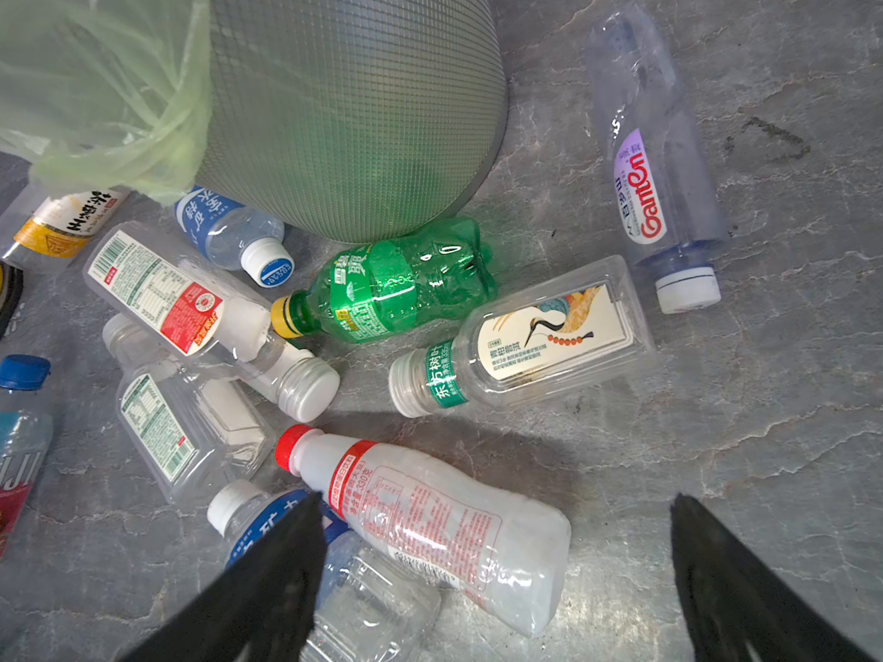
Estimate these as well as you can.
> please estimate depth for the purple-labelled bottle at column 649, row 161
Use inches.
9.0 in from the camera.
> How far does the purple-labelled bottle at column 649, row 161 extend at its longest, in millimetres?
Roughly 185 mm.
